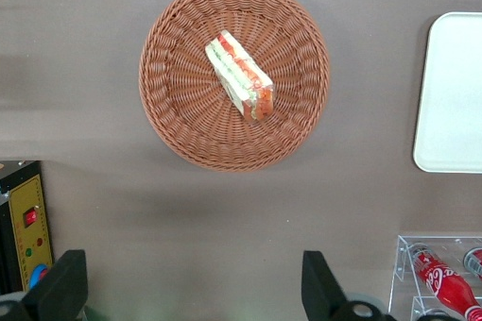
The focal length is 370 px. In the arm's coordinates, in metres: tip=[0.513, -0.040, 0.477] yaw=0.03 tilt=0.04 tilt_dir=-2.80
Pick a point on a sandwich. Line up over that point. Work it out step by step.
Sandwich: at (240, 76)
Where the gripper would land: (226, 121)
Gap right in the picture ≈ 0.022 m
Gap up in the picture ≈ 0.074 m
Picture right, in the arm's axes = (cos(yaw), sin(yaw)) = (cos(0.03), sin(0.03)) = (1.000, 0.030)
Picture up, in the arm's axes = (-sin(yaw), cos(yaw)) = (-0.030, 1.000)
Move = gap right × picture right + gap up × picture up = 0.022 × (1.000, 0.030) + 0.074 × (-0.030, 1.000) = (0.020, 0.075) m
Goal = tip + move = (0.513, -0.040) + (0.020, 0.075) = (0.533, 0.035) m
Distance to move = √(0.020² + 0.075²) = 0.078 m
Lined up before moving (within 0.02 m)? 0.078 ≥ 0.02, so no
